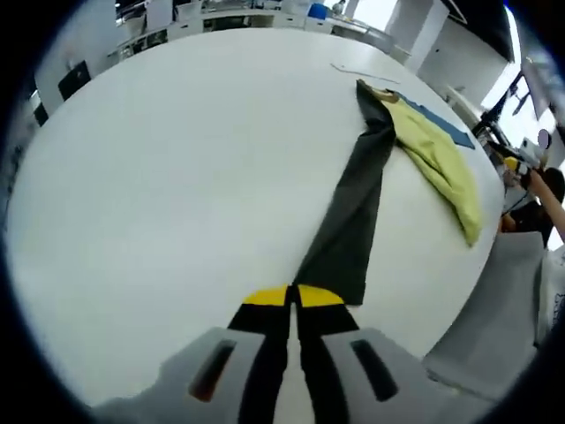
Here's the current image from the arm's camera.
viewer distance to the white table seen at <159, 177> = 17.6 cm
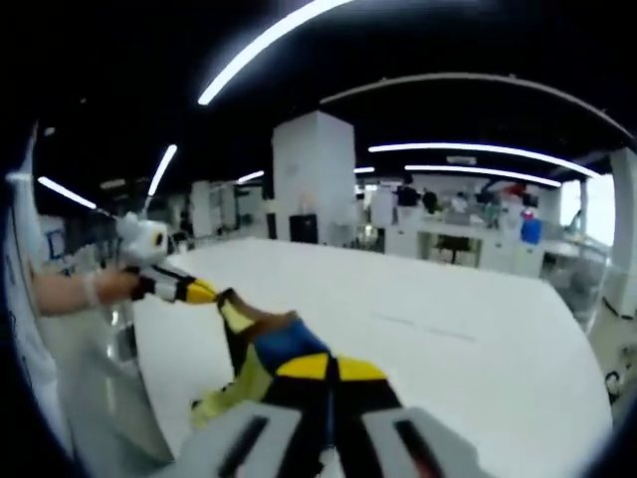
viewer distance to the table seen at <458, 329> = 44.6 cm
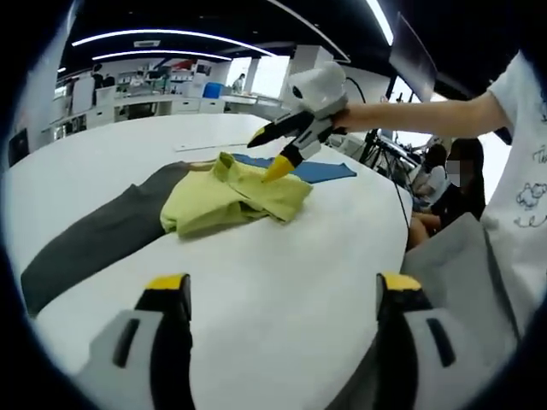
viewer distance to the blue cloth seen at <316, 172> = 53.5 cm
